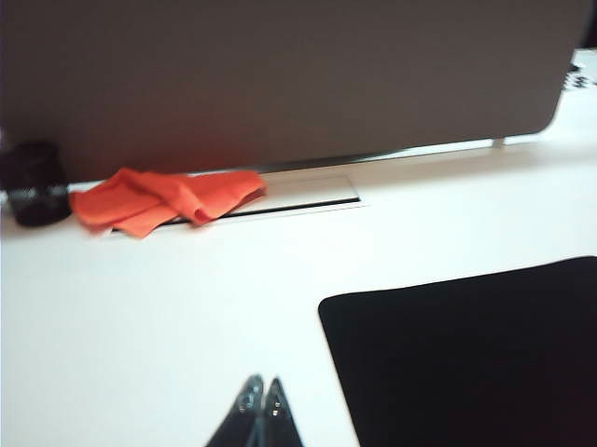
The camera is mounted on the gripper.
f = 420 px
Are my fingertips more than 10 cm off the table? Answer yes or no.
yes
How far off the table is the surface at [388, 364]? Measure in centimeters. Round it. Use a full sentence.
Measured up from the table, the surface at [388, 364] is at 0 cm.
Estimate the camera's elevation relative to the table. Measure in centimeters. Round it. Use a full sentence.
The lens's height over the table is 34 cm.
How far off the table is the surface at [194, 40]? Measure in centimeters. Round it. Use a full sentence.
Measured up from the table, the surface at [194, 40] is at 23 cm.
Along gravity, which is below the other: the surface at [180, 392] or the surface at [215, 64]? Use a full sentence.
The one that's lower is the surface at [180, 392].
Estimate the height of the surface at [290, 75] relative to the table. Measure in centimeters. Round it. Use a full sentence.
Measured up from the table, the surface at [290, 75] is at 17 cm.
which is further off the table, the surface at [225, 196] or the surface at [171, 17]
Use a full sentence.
The one that's higher is the surface at [171, 17].
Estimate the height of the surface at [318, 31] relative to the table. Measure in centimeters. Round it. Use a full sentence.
The surface at [318, 31] is 23 cm above the table.
